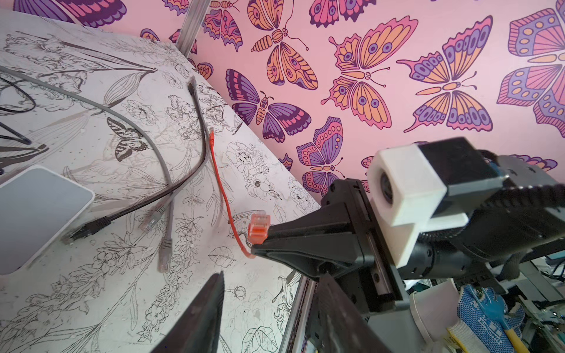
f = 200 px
| pixel <419, 208> distance from viewpoint | 9.8 cm. |
| pixel <152, 180> distance from viewpoint | 33.6 cm. |
| pixel <157, 35> distance from viewpoint | 60.6 cm. |
| pixel <61, 84> distance from viewpoint | 32.9 cm. |
| pixel <198, 32> distance from viewpoint | 66.7 cm. |
| pixel <440, 257> distance from viewpoint | 18.1 cm. |
